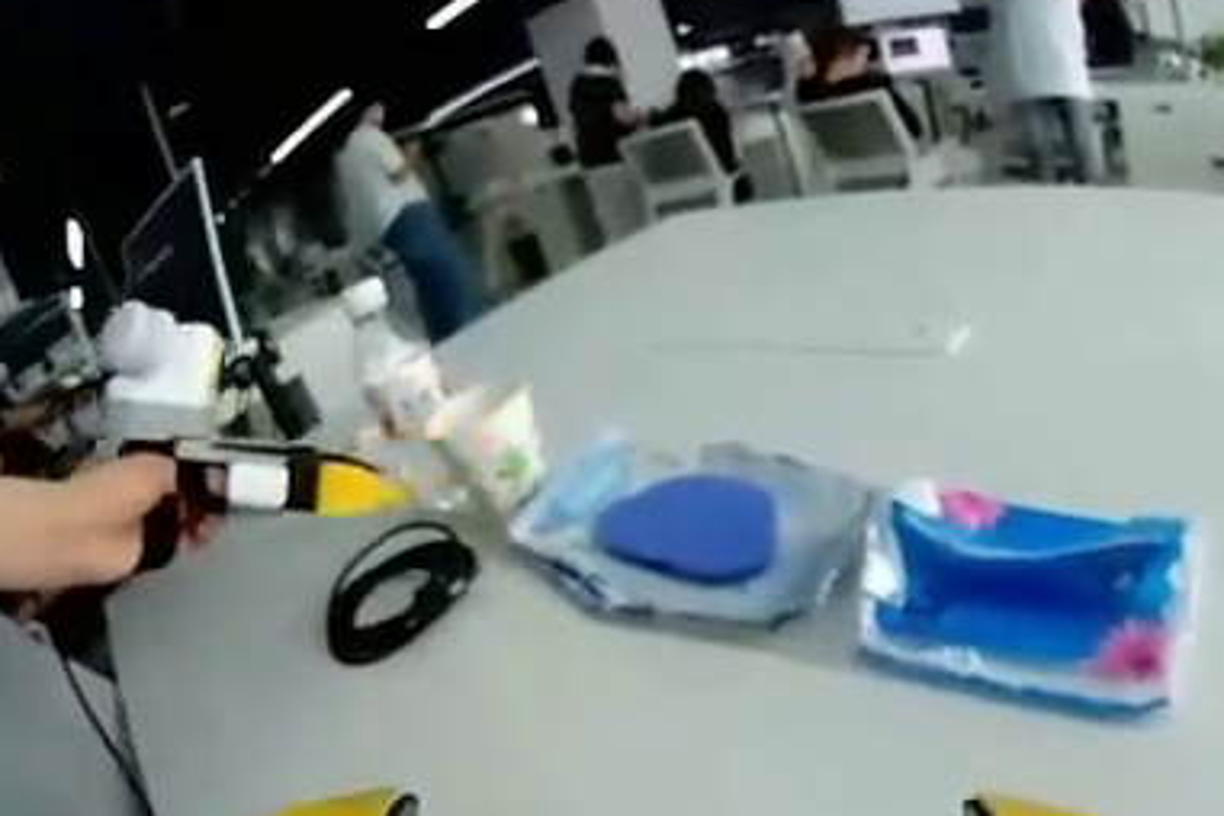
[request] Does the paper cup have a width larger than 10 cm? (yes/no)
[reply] No.
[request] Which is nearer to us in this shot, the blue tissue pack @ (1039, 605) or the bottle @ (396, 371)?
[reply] blue tissue pack
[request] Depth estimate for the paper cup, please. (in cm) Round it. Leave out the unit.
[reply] 39
